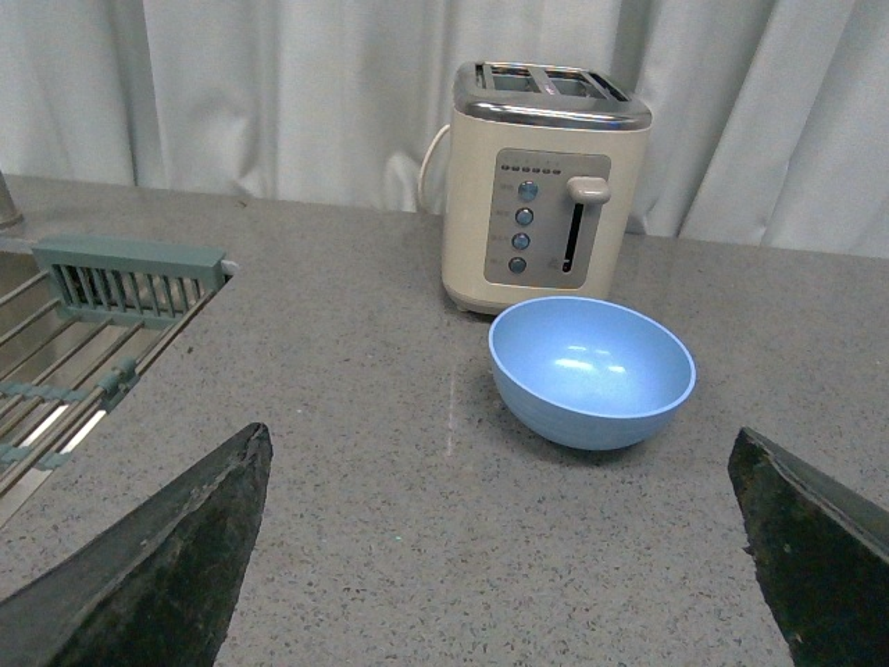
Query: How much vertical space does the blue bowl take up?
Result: It's 58 millimeters tall.
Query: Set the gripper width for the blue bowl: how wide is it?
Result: That'd be about 130 millimeters.
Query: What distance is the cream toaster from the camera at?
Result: Around 405 millimeters.
